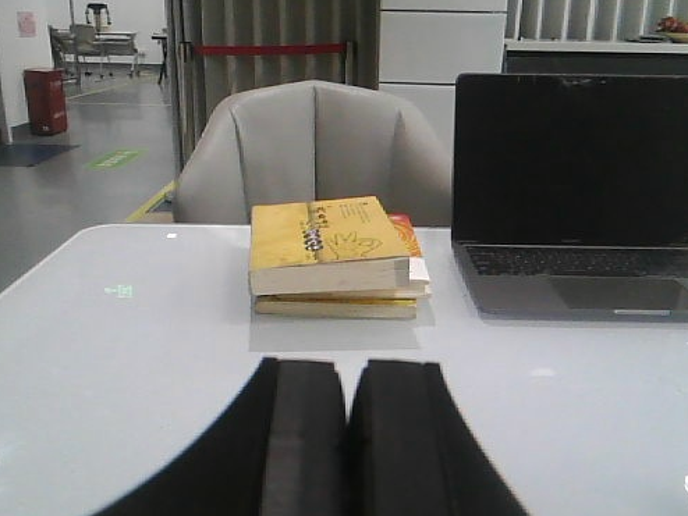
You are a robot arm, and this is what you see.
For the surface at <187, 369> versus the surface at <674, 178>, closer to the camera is the surface at <187, 369>.
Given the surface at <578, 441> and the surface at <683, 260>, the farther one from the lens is the surface at <683, 260>.
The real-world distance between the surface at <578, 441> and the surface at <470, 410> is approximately 76 mm.
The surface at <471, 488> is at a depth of 81 mm.
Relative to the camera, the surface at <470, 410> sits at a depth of 499 mm.
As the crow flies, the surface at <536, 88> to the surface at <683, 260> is 263 mm.
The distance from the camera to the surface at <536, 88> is 814 mm.
